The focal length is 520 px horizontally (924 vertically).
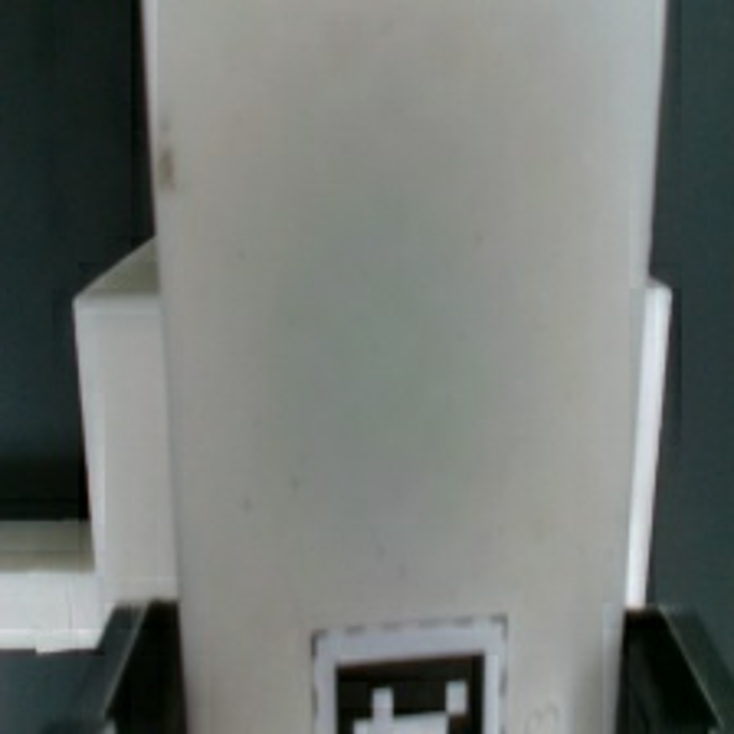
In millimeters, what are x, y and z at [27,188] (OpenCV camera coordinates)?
(-149, -42, 225)

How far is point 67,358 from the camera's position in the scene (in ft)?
0.774

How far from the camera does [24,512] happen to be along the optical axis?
244 millimetres

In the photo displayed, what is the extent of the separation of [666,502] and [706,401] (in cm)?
3.4

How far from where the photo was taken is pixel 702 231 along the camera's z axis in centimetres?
24.4

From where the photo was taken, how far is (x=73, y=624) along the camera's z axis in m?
0.220

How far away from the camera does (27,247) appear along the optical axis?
0.748ft

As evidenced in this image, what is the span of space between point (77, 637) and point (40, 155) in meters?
0.117

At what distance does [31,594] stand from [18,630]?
11mm

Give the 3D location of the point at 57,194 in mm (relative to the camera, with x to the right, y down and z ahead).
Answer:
(-137, -41, 226)

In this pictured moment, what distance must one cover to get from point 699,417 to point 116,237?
28.2 centimetres

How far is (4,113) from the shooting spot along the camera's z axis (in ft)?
0.721

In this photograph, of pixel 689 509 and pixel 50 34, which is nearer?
pixel 50 34

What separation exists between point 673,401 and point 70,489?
291 millimetres

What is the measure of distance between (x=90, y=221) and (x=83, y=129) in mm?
22

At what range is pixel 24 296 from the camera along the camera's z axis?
23.1 cm

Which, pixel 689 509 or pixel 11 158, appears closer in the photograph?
pixel 11 158

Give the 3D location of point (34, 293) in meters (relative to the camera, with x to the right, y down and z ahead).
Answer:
(-0.150, -0.017, 0.231)

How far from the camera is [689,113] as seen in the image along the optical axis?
0.235m

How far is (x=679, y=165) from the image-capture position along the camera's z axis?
0.783 feet
